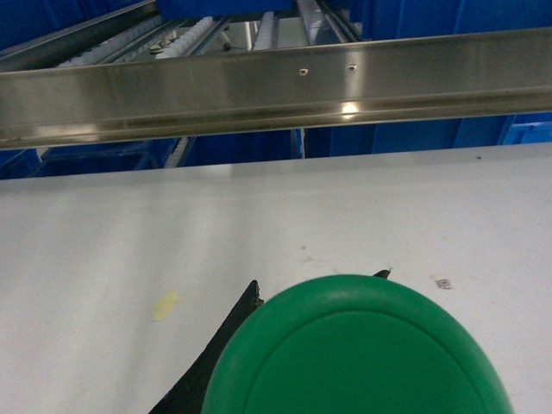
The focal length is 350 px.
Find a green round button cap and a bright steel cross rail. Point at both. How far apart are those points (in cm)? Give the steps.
Green round button cap: pixel (340, 344), depth ≈ 7.3 cm
Bright steel cross rail: pixel (516, 56), depth ≈ 39.2 cm
Gap in the image plane ≈ 33.2 cm
Depth gap = 39.2 - 7.3 = 31.9 cm
Total distance = √(gap in the image plane² + depth gap²) = √(33.2² + 31.9²) = 46.0 cm
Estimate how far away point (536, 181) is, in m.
0.471
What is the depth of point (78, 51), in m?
0.668
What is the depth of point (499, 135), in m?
0.796
